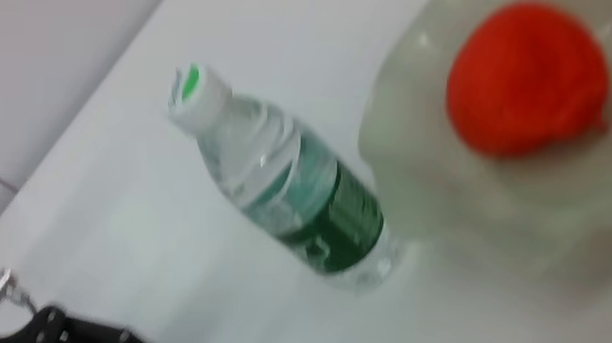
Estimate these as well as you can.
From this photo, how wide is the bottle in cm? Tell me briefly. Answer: Approximately 5.9 centimetres.
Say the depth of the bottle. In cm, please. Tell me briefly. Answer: Depth: 41.0 centimetres.
